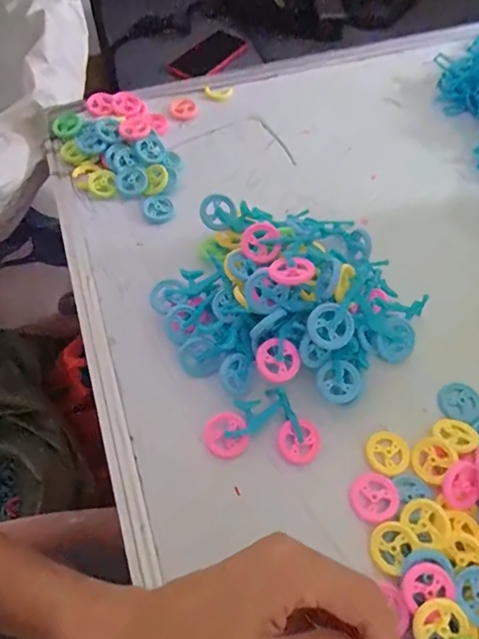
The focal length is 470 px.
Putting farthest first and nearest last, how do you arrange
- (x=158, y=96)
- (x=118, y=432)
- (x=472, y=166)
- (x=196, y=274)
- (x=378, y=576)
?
(x=158, y=96), (x=472, y=166), (x=196, y=274), (x=118, y=432), (x=378, y=576)

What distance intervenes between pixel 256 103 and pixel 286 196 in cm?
13.6

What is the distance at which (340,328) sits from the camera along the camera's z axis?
0.31 metres

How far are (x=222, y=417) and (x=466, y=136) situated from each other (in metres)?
0.39

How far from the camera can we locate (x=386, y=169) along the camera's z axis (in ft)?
1.53

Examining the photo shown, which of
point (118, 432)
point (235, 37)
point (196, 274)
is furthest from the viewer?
point (235, 37)

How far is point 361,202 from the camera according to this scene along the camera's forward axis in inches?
17.63

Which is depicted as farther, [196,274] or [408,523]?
[196,274]

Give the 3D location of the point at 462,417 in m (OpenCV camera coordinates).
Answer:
(0.160, 0.070, 0.337)

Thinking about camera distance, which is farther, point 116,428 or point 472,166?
point 472,166

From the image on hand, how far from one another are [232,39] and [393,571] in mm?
1018

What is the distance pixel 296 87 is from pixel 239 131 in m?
0.10

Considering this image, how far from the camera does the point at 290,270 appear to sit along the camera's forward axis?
307 mm

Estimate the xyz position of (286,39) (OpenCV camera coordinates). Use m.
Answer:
(0.104, -0.625, 1.048)

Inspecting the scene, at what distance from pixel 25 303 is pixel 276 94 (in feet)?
1.50

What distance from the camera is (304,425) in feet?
1.07

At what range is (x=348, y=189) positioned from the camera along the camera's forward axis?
0.46 metres

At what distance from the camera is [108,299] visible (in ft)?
1.27

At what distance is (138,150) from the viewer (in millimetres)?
451

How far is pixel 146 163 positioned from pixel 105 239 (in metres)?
0.09

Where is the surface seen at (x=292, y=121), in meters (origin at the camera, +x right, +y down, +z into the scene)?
(0.056, -0.210, 0.498)

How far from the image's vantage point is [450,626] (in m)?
0.26

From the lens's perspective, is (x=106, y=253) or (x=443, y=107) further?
(x=443, y=107)
